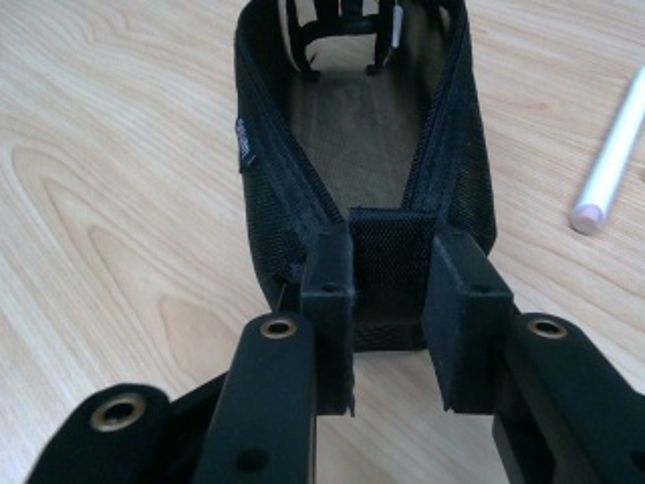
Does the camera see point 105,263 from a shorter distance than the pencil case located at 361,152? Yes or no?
Yes
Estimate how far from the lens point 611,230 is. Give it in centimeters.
18.8 centimeters
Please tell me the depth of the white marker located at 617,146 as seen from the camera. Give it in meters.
0.208 meters
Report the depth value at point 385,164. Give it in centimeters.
22.5 centimeters
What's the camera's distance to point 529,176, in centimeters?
21.3 centimeters
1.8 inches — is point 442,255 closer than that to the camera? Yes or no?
No
